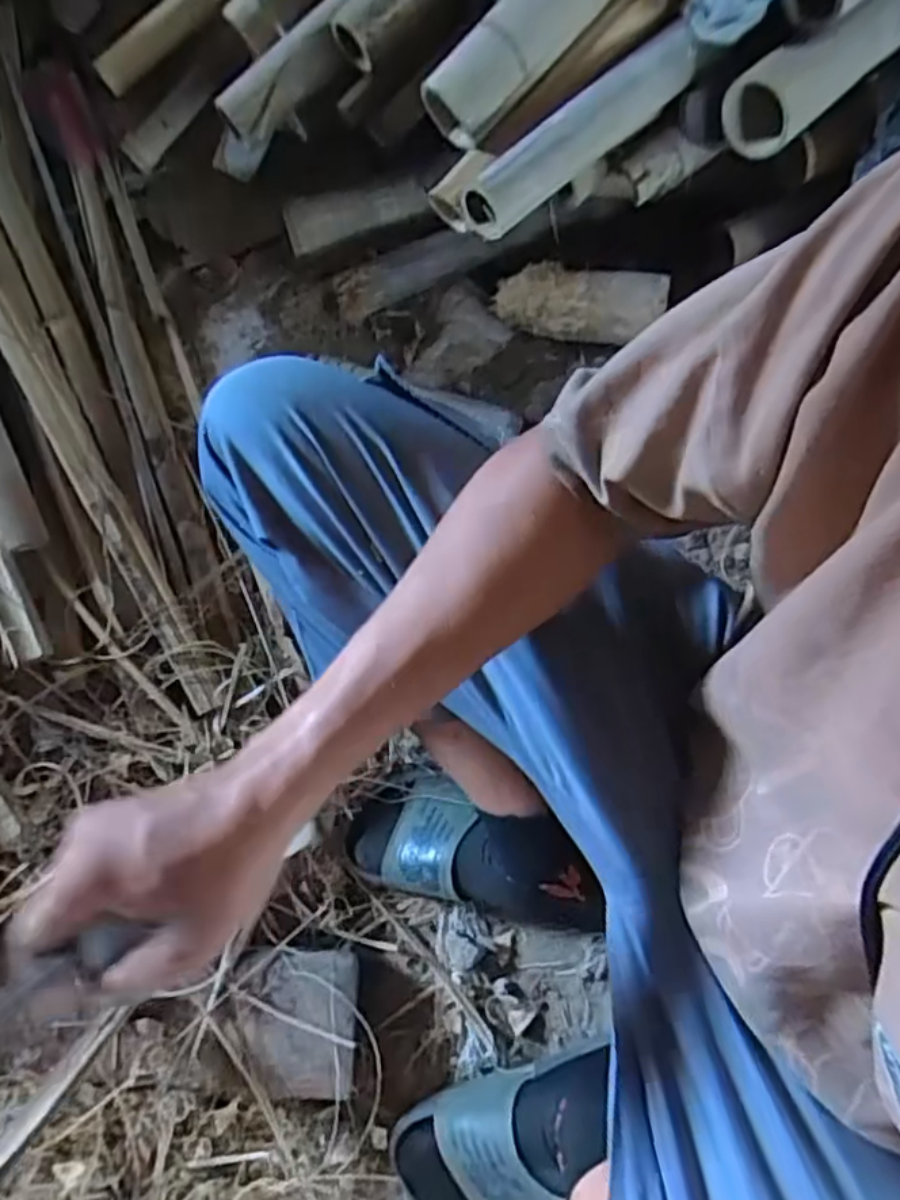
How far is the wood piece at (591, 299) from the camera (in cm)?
89.6
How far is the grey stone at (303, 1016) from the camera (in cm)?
70.1
